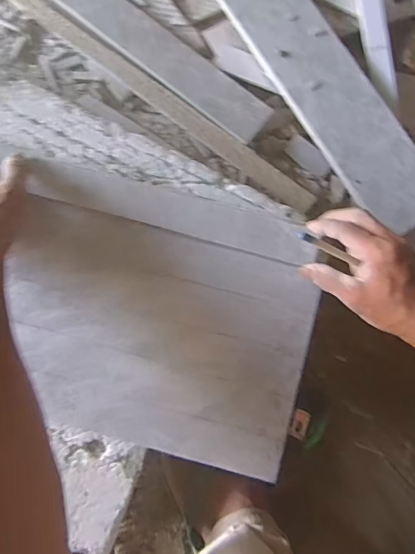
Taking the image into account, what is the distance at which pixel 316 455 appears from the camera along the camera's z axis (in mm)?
574

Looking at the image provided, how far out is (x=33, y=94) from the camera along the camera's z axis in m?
0.43

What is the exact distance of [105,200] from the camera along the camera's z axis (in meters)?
0.42

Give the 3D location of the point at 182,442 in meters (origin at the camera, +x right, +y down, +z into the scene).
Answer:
(-0.027, 0.164, 0.442)

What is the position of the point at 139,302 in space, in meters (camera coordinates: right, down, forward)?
(-0.073, 0.024, 0.436)

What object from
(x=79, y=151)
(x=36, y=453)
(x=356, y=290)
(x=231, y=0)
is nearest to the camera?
(x=36, y=453)

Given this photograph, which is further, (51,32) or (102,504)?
(51,32)

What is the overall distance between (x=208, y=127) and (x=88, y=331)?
0.30m

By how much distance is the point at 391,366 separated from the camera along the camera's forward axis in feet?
1.89

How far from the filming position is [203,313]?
0.44 metres

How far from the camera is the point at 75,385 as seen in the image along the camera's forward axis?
436 mm

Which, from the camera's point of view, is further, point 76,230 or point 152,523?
point 152,523

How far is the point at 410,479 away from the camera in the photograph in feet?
1.90

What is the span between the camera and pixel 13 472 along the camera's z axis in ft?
0.95

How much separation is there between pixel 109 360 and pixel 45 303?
0.09m

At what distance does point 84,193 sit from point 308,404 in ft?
1.28

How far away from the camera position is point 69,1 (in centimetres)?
52.7

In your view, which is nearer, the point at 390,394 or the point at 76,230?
the point at 76,230

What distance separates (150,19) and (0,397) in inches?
20.11

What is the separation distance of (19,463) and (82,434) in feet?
0.51

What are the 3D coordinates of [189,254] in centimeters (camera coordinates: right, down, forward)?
(-2.1, -2.6, 43.2)

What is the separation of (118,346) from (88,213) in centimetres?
14.2

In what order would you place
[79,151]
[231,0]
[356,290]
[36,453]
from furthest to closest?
[231,0]
[79,151]
[356,290]
[36,453]
